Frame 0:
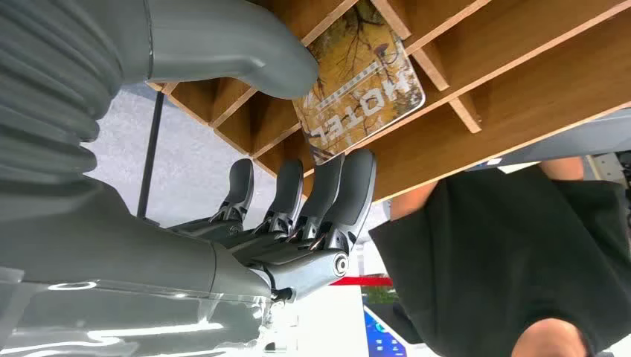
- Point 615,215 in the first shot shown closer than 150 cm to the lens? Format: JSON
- {"estimate": true}
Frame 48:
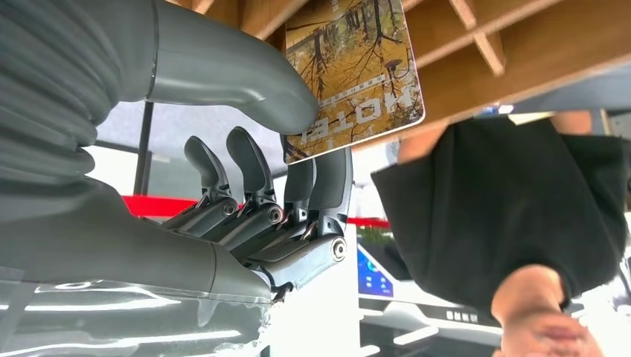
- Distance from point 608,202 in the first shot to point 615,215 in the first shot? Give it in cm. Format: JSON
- {"estimate_cm": 2.5}
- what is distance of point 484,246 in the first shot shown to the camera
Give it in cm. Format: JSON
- {"estimate_cm": 64.1}
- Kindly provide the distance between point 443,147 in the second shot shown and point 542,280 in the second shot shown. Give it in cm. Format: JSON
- {"estimate_cm": 30.6}
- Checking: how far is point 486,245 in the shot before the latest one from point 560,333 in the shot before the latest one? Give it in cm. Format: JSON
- {"estimate_cm": 18.0}
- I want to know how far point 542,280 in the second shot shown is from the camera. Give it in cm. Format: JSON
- {"estimate_cm": 55.3}
